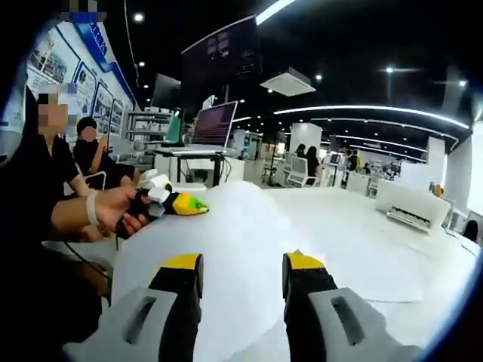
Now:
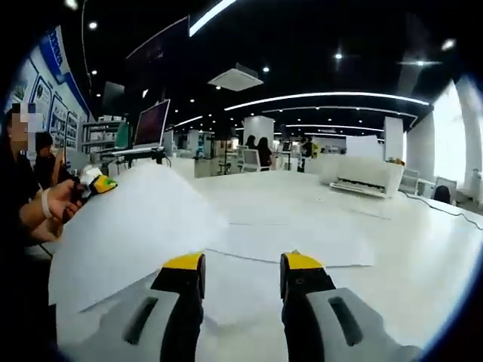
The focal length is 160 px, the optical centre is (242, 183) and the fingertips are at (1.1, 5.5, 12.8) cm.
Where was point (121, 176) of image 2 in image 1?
[198, 188]
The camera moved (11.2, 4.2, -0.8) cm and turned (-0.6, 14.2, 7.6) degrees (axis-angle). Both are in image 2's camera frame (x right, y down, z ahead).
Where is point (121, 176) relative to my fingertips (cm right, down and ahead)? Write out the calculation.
In image 1: (198, 188)
Lens distortion: too large to triangulate
Depth by eye ≈ 23.5 cm
Right of the camera ≈ -22.3 cm
Down from the camera ≈ -1.3 cm
Offset = (right, down, depth) − fingertips = (-22.3, -1.3, 23.5) − (1.1, 5.5, 12.8) = (-23.4, -6.8, 10.7) cm
Between the fingers? no
